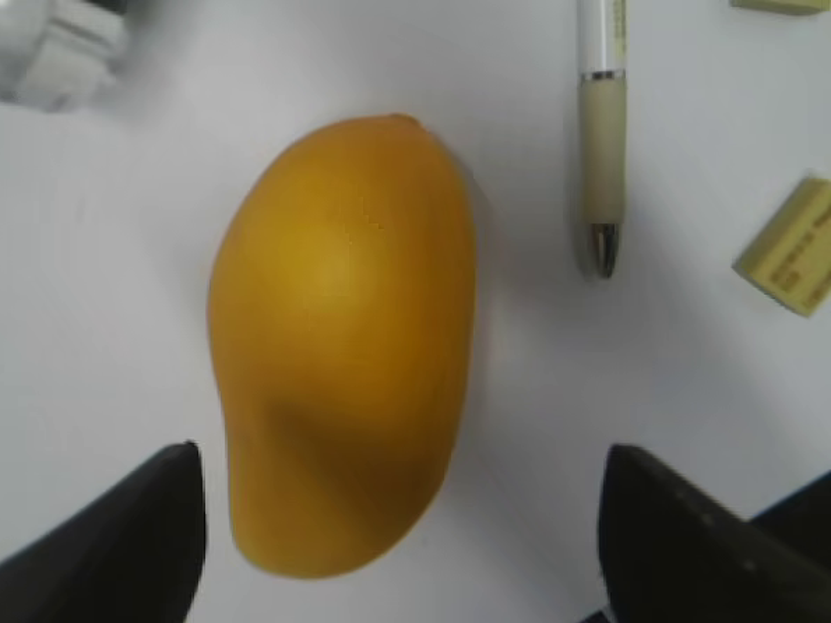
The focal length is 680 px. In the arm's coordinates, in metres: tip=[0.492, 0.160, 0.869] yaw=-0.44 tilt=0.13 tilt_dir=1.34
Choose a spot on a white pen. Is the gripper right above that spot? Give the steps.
White pen: pixel (602, 182)
Spot straight below the gripper: (403, 351)
Error right in the picture ~ 0.054 m
Error up in the picture ~ 0.052 m
Picture right, in the arm's axes = (cos(yaw), sin(yaw)) = (cos(-0.44), sin(-0.44)) = (0.905, -0.426)
Picture up, in the arm's axes = (-sin(yaw), cos(yaw)) = (0.426, 0.905)
Move = error right * picture right + error up * picture up = 0.054 * (0.905, -0.426) + 0.052 * (0.426, 0.905) = (0.071, 0.024) m
Target = tip + move = (0.492, 0.160) + (0.071, 0.024) = (0.563, 0.184) m
Distance to move = sqrt(0.071**2 + 0.024**2) = 0.075 m
Lined up (within 0.02 m)? 0.075 >= 0.02, so no
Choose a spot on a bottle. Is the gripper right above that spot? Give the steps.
Bottle: pixel (43, 55)
Spot straight below the gripper: (403, 351)
Error right in the picture ~ -0.080 m
Error up in the picture ~ 0.081 m
Picture right, in the arm's axes = (cos(yaw), sin(yaw)) = (cos(-0.44), sin(-0.44)) = (0.905, -0.426)
Picture up, in the arm's axes = (-sin(yaw), cos(yaw)) = (0.426, 0.905)
Move = error right * picture right + error up * picture up = -0.080 * (0.905, -0.426) + 0.081 * (0.426, 0.905) = (-0.038, 0.107) m
Target = tip + move = (0.492, 0.160) + (-0.038, 0.107) = (0.454, 0.267) m
Distance to move = sqrt((-0.038)**2 + 0.107**2) = 0.114 m
Lined up (within 0.02 m)? 0.114 >= 0.02, so no
